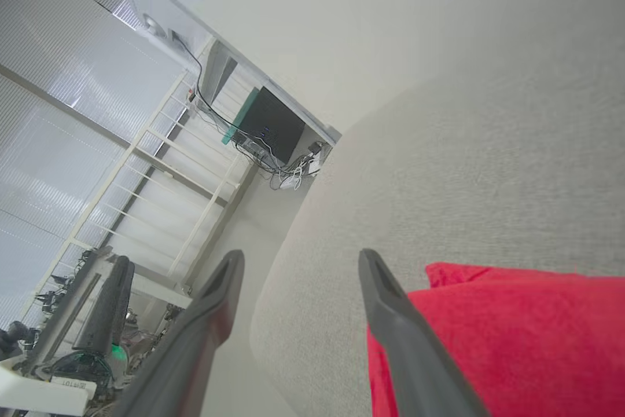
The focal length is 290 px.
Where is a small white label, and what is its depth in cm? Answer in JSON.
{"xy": [72, 383], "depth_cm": 21.2}
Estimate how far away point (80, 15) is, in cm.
216.9
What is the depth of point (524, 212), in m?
0.20
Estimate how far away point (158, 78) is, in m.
2.44
